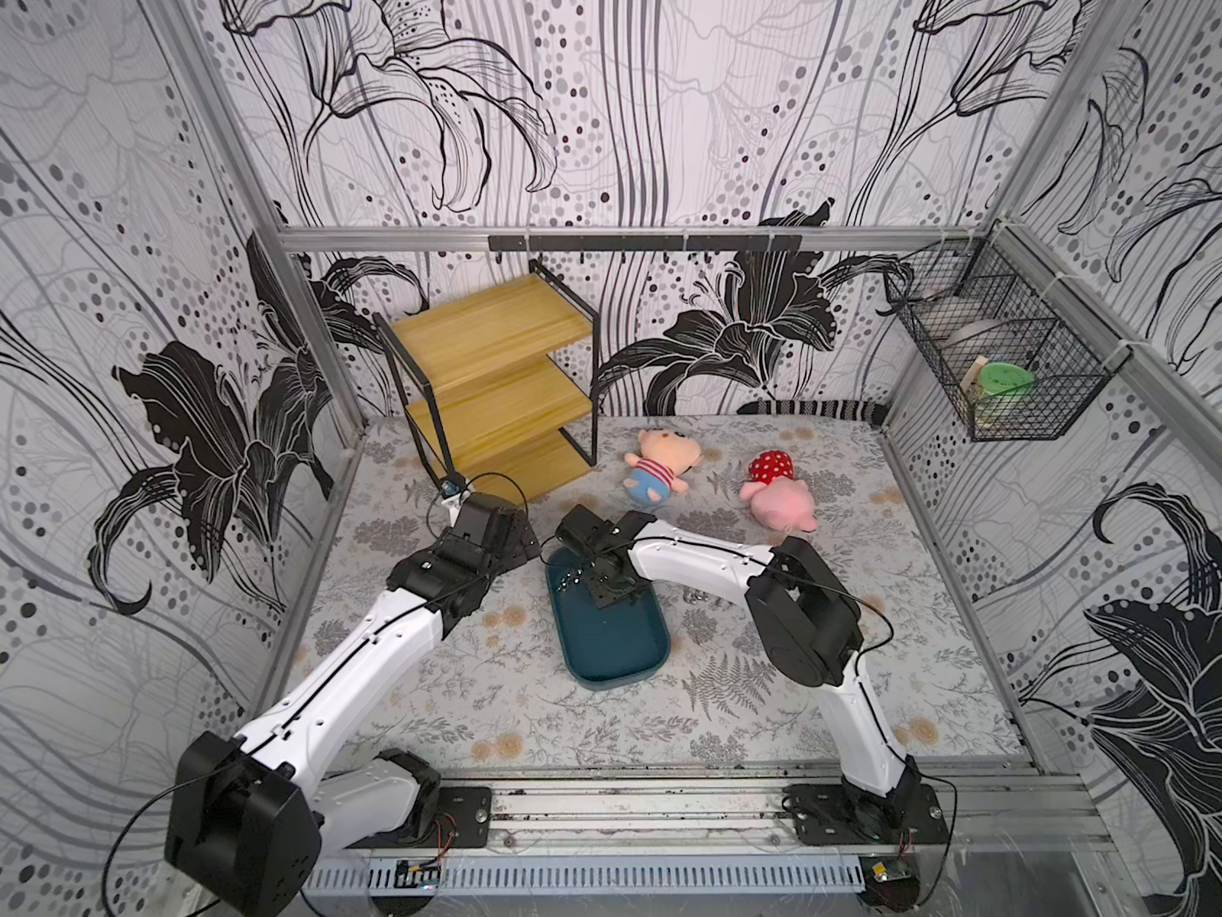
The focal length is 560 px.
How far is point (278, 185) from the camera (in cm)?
88.0
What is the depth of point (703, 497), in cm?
109.8
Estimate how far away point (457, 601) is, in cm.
55.9
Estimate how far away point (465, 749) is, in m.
0.816
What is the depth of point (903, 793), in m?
0.639
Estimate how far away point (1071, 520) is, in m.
0.801
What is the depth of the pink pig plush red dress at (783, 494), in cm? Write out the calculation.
Edge pixels: (749, 460), (817, 528)
Real size ≈ 18.5 cm
Size in the image = √((817 - 749)² + (528 - 460)²) = 96 px
Distance from the camera = focal length · real size / size in the image = 560 · 18.5 / 96 = 107.9 cm
